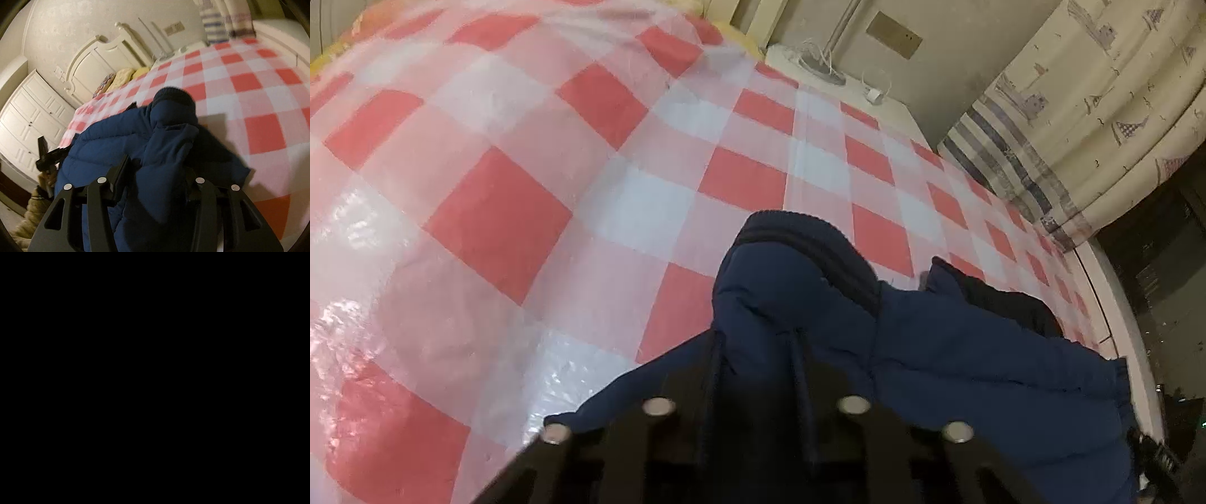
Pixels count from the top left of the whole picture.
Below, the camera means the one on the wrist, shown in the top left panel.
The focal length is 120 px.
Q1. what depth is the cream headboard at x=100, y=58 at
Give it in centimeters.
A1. Looks like 102.9 cm.

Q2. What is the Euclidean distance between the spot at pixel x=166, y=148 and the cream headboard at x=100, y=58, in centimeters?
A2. About 134.5 cm, straight-line.

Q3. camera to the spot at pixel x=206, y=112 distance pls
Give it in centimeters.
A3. Its depth is about 17.4 cm.

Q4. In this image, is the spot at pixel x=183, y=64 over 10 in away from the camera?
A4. Yes

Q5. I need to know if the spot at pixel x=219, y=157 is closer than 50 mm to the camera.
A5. No

